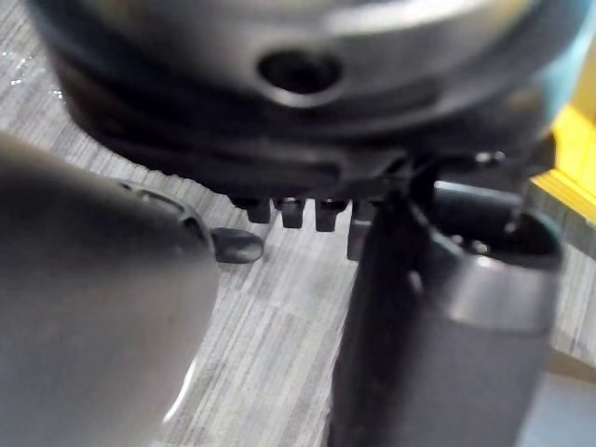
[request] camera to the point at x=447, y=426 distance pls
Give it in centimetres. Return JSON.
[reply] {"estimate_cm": 5}
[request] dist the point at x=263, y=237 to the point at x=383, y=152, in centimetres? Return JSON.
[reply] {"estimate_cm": 55}
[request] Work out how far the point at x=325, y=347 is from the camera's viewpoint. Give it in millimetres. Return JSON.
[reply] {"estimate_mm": 615}
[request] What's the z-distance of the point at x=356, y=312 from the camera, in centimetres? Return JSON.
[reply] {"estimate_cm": 6}
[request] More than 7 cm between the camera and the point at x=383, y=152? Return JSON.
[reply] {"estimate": false}
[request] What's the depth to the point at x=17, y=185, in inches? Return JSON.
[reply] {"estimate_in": 3}
